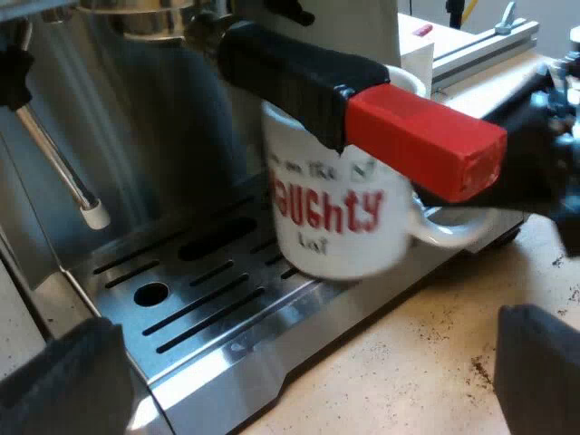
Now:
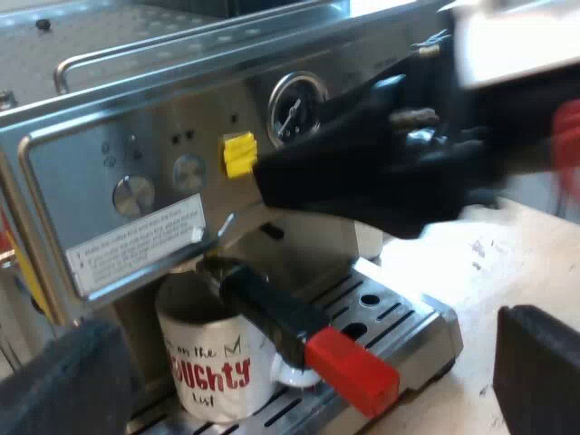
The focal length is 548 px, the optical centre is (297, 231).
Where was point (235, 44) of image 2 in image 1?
out of view
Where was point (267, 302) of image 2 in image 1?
[288, 55]
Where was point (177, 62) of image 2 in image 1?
out of view
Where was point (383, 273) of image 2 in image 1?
hidden
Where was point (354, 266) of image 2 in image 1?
hidden
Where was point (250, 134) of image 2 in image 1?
out of view
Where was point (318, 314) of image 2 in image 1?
[368, 67]
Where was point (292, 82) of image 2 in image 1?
out of view
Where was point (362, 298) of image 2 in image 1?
hidden
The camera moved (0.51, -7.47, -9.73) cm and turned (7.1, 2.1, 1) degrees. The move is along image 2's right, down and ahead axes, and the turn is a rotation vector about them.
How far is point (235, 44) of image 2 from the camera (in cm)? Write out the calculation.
Same point in image 1: out of view, so can't triangulate
Depth by eye ≈ 27.3 cm
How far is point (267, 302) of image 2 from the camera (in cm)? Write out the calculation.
Same point in image 1: (288, 55)
Lens distortion: small
Corrected for the turn = (288, 55) rotated by (-7.1, -2.1, -1) degrees = (266, 128)
Parallax in y = 128 − 302 = -174 px
Pixels from centre = 128 − 231 = -103 px
Depth = (focal length × move down − pixels from centre × move ahead) / parallax = (548 × (-7.47) − (-103) × (-9.73)) / (-174) = (-4093.56 − 1002.19) / (-174) = -5095.75 / (-174) = 29.3 cm
